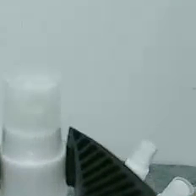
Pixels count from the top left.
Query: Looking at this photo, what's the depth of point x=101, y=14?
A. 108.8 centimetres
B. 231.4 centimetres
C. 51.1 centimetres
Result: C
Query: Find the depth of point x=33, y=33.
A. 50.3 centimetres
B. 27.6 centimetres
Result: A
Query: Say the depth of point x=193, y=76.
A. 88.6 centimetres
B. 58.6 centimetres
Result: B
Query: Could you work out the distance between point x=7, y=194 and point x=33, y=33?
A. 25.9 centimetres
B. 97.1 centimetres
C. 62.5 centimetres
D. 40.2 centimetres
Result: D
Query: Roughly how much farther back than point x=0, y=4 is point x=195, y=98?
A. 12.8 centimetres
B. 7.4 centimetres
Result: A
